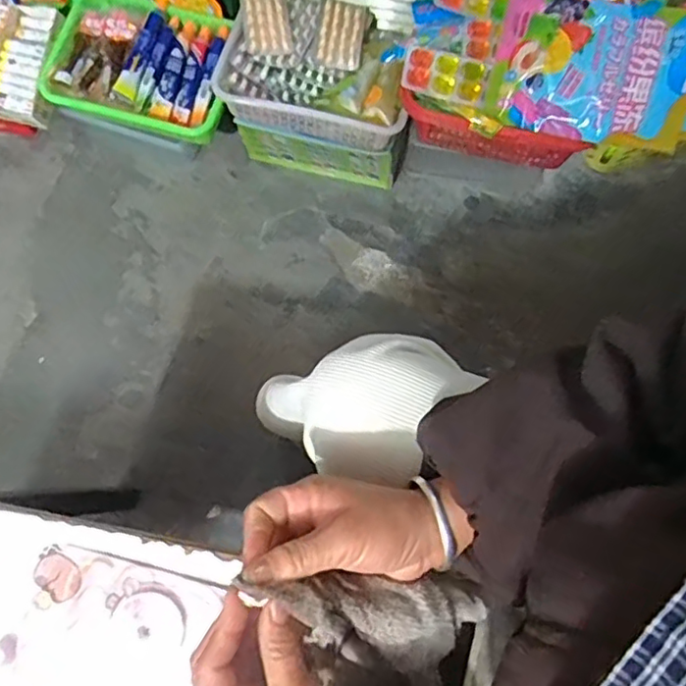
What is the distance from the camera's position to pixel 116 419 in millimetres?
933

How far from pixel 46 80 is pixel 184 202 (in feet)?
0.832

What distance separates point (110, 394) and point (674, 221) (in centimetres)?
93.4

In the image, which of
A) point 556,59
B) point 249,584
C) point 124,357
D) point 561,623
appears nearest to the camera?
point 561,623

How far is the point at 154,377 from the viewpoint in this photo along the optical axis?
0.944 meters

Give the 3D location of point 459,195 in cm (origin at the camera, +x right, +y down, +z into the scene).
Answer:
(18.5, -23.3, 97.3)

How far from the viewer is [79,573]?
1.524 ft

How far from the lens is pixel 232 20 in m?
0.899

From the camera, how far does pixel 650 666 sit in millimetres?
194

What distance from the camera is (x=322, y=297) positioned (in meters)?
0.947

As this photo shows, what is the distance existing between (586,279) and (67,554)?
0.807 meters

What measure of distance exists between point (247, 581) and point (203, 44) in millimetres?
813

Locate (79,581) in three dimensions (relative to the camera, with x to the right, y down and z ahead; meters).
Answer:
(-0.194, 0.176, 0.464)

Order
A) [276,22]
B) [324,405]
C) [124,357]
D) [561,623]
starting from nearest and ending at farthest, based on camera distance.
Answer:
[561,623]
[324,405]
[276,22]
[124,357]

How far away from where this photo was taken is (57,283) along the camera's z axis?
0.980 meters

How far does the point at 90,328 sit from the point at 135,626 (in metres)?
0.603

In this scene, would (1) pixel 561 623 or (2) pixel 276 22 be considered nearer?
(1) pixel 561 623

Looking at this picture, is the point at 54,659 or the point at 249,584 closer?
the point at 249,584

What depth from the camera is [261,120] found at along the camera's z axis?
89.5 cm

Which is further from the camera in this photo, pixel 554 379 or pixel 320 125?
pixel 320 125

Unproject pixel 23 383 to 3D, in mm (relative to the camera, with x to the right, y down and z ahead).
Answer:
(-482, 61, 949)

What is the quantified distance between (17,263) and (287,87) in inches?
19.83

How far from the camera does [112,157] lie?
103.3cm
